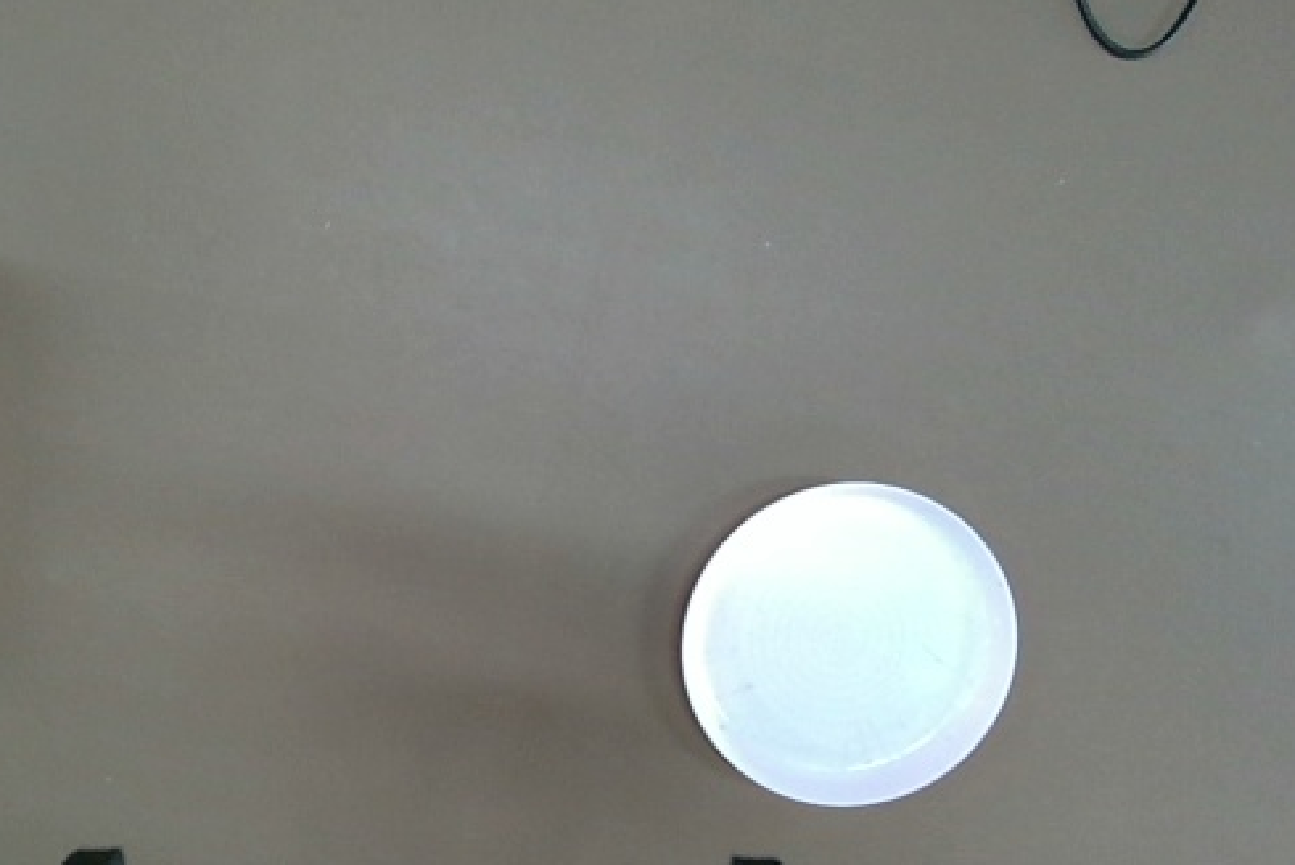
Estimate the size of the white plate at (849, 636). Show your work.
Actual size ≈ 18.9 cm
Edge pixels: (683, 645), (1016, 645)
Size in the image = 1016 − 683 = 333 px
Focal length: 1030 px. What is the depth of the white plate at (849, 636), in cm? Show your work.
Distance from the camera = focal length × actual size / size in the image = 1030 × 18.9 / 333 = 58.5 cm
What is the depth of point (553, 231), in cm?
56.4
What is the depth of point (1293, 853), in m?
0.60
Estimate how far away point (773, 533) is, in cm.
57.8
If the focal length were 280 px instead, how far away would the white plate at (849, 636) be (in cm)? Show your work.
Distance from the camera = focal length × actual size / size in the image = 280 × 18.9 / 333 = 15.9 cm
